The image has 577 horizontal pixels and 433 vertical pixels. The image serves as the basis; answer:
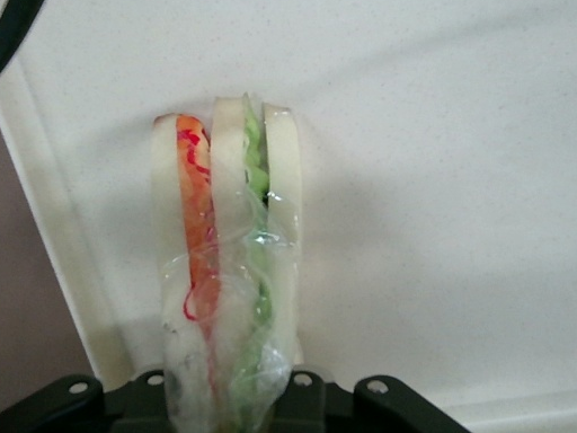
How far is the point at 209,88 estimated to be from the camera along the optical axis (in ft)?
0.557

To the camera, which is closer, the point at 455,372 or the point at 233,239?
the point at 233,239

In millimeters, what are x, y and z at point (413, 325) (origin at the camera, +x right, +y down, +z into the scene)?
(53, 47, 190)

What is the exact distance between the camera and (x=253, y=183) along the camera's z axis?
0.477ft

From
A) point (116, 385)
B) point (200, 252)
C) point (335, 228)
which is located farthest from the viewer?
point (116, 385)

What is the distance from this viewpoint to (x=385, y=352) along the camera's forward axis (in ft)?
0.638

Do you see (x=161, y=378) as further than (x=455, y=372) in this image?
No

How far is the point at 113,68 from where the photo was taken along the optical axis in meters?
0.170

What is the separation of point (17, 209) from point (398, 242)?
0.168 metres

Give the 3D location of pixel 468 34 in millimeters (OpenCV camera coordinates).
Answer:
(65, -66, 158)

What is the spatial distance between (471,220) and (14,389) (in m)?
0.234

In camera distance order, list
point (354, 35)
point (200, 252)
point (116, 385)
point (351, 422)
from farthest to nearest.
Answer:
point (116, 385) → point (354, 35) → point (200, 252) → point (351, 422)

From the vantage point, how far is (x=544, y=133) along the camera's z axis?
6.51 inches

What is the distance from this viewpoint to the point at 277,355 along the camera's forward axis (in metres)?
0.115

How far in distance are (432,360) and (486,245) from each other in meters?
0.056

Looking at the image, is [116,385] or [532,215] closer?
[532,215]

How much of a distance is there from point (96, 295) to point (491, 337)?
0.174 meters

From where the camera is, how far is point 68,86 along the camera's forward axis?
17.2 cm

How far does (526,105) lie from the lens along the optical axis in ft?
0.535

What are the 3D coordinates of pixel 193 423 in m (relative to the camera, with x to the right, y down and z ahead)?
(-0.021, 0.045, 0.095)

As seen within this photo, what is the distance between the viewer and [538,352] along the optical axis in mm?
189

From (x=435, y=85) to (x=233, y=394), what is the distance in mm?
128

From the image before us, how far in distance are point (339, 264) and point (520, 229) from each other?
2.85 inches
